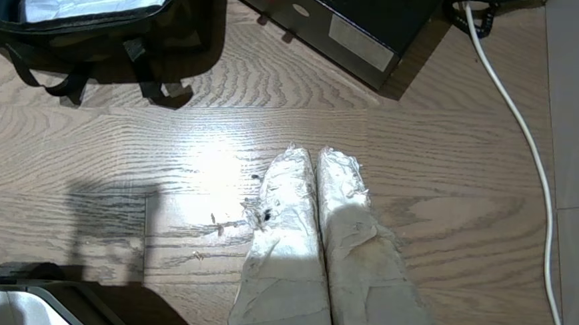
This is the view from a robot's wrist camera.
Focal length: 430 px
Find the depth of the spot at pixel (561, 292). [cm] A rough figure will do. Estimated at 62 centimetres.
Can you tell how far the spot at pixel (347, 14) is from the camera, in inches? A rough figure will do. It's 21 inches away.
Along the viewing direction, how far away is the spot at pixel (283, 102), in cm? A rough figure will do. Maybe 66 centimetres.
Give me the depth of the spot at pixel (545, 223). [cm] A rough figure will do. The depth is 63 centimetres.
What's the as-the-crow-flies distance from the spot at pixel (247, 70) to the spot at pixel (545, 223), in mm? Close to 496 millimetres.
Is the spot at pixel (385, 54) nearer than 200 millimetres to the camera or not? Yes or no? no
